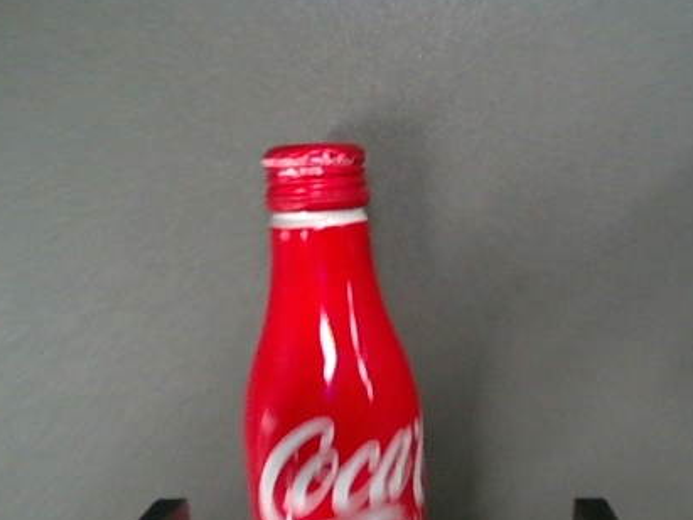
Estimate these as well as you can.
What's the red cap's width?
0.7 in

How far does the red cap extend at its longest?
1.0 in

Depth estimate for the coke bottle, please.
6.3 in

